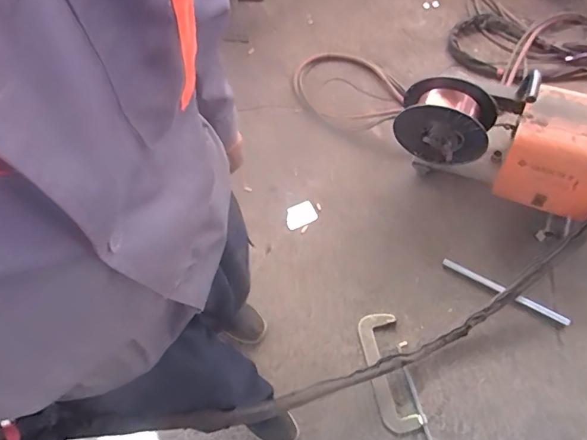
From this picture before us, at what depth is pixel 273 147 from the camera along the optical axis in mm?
1644

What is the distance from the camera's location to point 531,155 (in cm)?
130.2

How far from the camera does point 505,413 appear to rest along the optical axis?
1.278m

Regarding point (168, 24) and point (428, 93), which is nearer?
point (168, 24)

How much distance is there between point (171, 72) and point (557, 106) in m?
1.310

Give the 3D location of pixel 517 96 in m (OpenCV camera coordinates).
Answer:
(0.629, -0.346, 1.304)

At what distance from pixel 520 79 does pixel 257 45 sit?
1079 mm

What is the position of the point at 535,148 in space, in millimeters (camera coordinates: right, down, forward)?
(670, -197, 1280)

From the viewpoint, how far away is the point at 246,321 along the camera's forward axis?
4.402ft

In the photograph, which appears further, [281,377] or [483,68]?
[483,68]

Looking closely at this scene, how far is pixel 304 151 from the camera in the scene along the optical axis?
1.648 meters

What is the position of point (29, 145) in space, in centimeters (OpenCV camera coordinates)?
(-10.3, -2.9, 17.9)

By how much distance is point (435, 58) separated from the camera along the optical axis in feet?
5.976

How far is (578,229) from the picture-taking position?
4.499 feet

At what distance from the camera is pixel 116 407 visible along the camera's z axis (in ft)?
1.914

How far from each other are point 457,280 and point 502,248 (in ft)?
0.576

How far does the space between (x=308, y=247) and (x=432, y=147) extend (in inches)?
19.28

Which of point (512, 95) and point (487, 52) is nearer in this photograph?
point (512, 95)

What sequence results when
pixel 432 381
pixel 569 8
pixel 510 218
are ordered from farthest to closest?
pixel 569 8 → pixel 510 218 → pixel 432 381

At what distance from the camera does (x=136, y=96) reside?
251 millimetres

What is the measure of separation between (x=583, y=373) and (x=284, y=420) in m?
0.872

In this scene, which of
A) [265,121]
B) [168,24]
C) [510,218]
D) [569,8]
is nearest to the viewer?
[168,24]

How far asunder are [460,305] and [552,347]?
0.911ft
